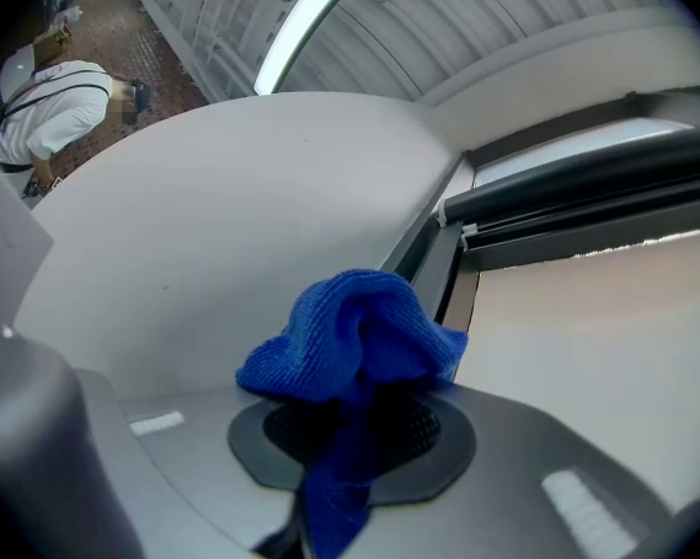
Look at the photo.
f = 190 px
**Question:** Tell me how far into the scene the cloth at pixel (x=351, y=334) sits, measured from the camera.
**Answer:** Approximately 7.1 cm.

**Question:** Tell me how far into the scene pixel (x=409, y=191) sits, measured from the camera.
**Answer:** Approximately 32.8 cm.

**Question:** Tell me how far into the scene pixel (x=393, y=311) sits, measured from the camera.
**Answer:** Approximately 7.1 cm.

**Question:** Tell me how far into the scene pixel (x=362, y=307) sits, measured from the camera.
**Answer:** Approximately 7.3 cm.

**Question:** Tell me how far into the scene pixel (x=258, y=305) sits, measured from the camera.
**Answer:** Approximately 15.3 cm.

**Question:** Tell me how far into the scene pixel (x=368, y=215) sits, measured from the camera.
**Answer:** Approximately 24.8 cm.

